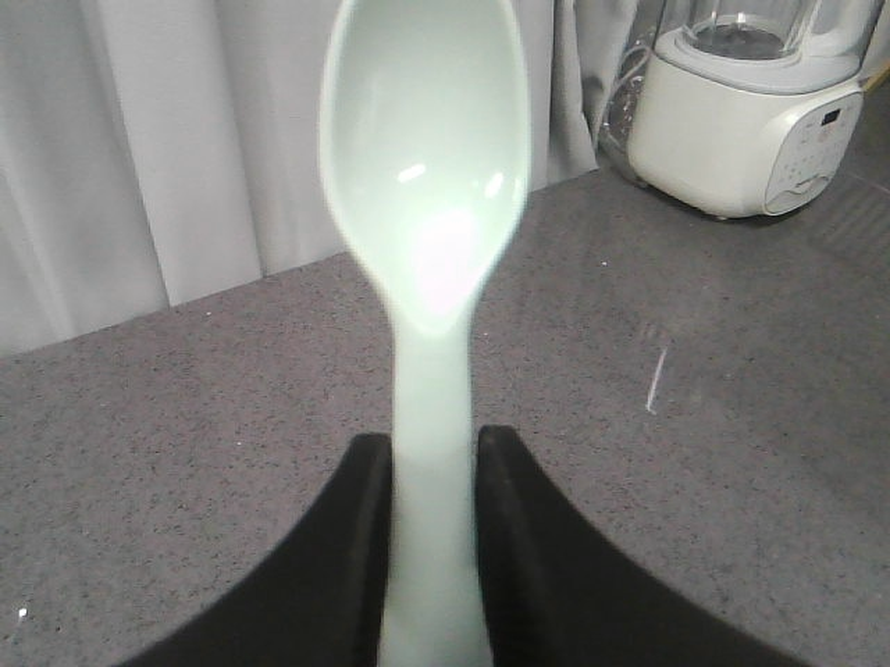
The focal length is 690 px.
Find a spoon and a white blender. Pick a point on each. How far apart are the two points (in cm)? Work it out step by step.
Spoon: at (424, 142), depth ≈ 14.1 cm
White blender: at (748, 104), depth ≈ 70.3 cm
Gap across the image ≈ 36.7 cm
Depth gap = 70.3 − 14.1 = 56.2 cm
Straight-line distance = √(gap across the image² + depth gap²) = √(36.7² + 56.2²) = 67.1 cm
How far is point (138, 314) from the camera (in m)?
0.676
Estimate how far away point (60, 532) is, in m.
0.496
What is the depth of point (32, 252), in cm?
59.3
